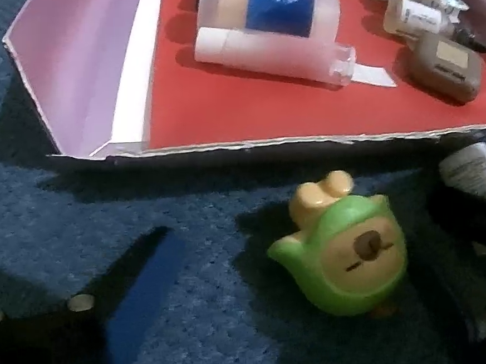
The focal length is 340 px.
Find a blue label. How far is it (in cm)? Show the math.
Pixel: (276, 8)
Edge pixels: (248, 5), (313, 13)
Size in the image = √((313 - 248)² + (13 - 5)²) = 65 px
Real size ≈ 3.4 cm
Distance = focal length × real size / size in the image = 340 × 3.4 / 65 = 17.8 cm
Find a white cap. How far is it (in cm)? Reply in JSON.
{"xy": [211, 38], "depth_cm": 16.2}
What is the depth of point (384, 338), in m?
0.110
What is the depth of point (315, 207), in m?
0.109
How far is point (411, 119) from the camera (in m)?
0.180
